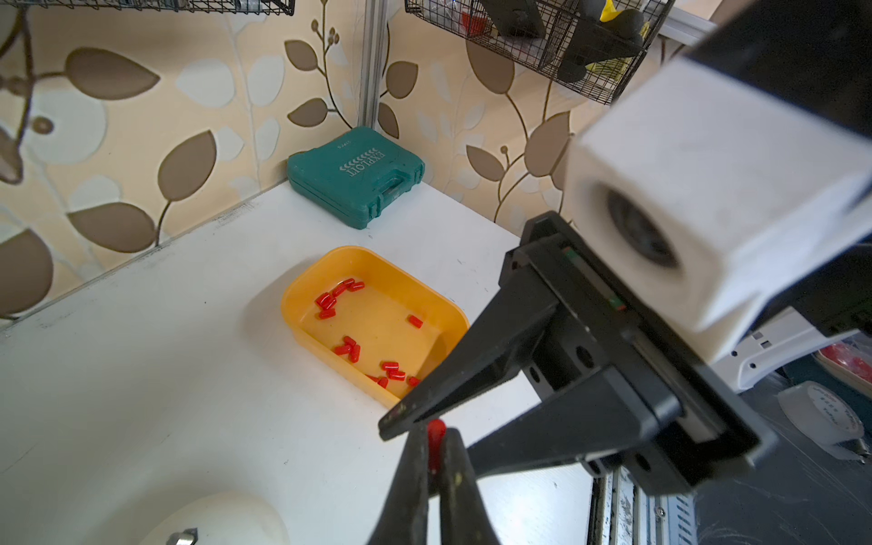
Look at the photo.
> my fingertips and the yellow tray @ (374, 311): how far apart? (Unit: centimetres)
Something like 39.8 centimetres.
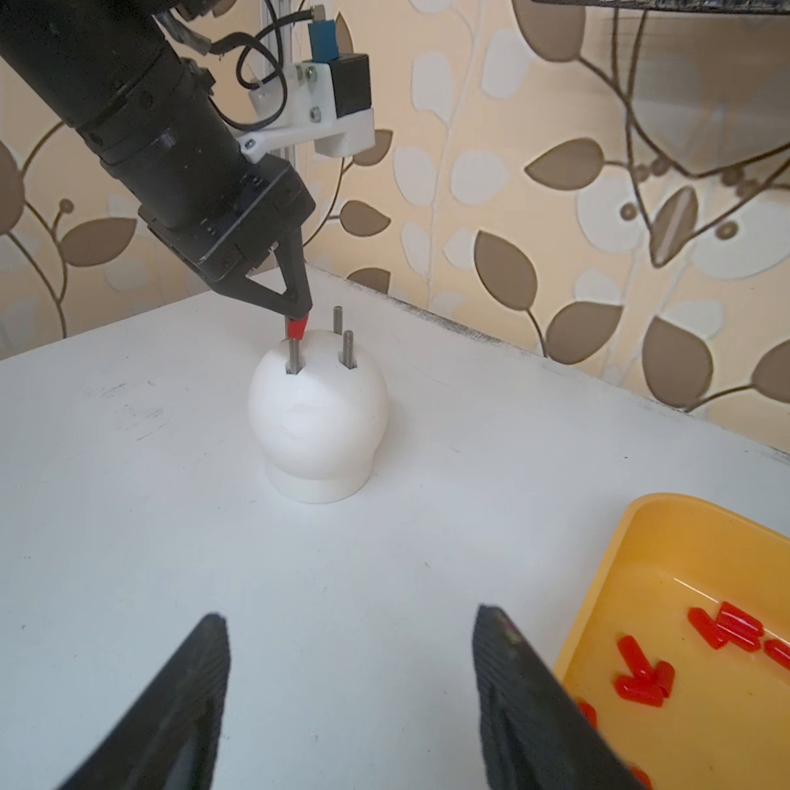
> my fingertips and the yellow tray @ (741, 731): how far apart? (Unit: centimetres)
Something like 29.6 centimetres.
